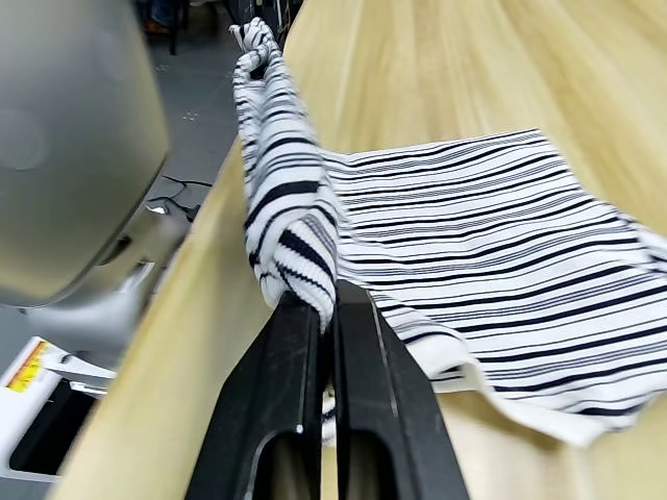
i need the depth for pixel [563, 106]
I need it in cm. 32.7 centimeters from the camera.
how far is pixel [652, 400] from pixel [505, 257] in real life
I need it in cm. I'd say 10.1 centimeters.
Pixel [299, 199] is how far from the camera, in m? It's about 0.095 meters away.
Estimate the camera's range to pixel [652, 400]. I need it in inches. Somewhere near 6.1 inches.
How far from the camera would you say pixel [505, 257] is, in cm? I'd estimate 20.7 centimeters.
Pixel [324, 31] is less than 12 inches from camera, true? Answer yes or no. no
